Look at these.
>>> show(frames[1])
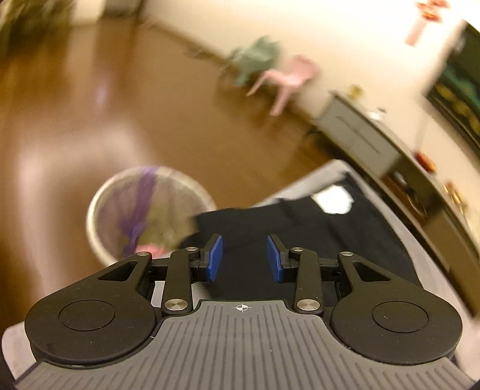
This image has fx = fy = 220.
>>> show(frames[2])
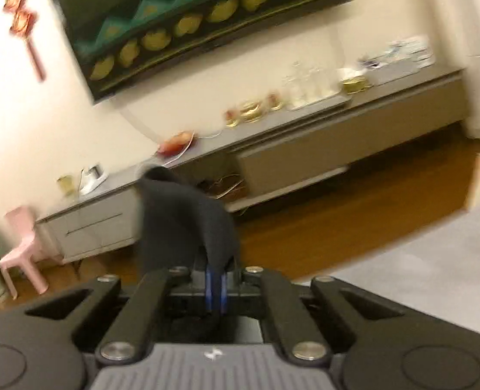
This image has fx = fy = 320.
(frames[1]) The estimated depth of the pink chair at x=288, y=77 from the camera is 184 cm.
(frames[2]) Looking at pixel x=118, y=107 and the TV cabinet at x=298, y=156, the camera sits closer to the TV cabinet at x=298, y=156.
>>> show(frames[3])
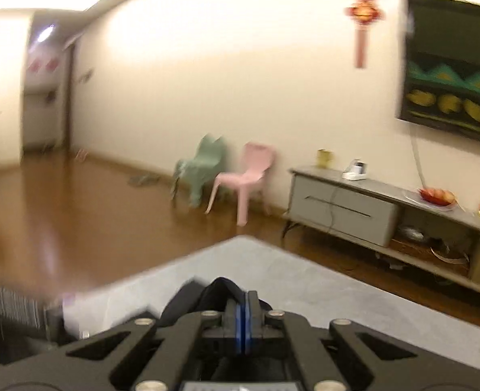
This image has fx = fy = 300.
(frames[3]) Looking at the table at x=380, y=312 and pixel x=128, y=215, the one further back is pixel x=128, y=215.
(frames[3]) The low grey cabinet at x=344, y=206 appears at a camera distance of 159 cm.
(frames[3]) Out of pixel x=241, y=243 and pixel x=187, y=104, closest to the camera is pixel x=241, y=243.
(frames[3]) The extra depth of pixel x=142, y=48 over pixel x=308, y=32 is 120 cm.
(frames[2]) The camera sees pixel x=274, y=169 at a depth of 141 cm.
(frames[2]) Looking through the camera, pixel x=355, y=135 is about 136 cm away.
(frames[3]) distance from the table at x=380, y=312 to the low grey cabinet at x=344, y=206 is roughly 119 cm
